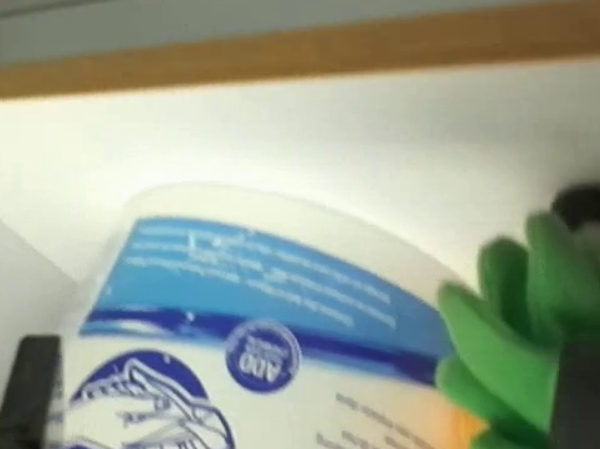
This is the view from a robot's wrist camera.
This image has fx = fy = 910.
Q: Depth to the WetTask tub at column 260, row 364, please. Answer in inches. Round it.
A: About 11 in
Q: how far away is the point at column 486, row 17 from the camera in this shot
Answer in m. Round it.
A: About 0.23 m
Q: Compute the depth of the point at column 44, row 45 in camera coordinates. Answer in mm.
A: About 1011 mm
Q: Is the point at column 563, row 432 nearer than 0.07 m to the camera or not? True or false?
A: False
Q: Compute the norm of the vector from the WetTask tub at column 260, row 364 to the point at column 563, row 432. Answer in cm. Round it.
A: About 13 cm
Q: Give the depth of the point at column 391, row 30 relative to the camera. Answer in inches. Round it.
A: About 10 in
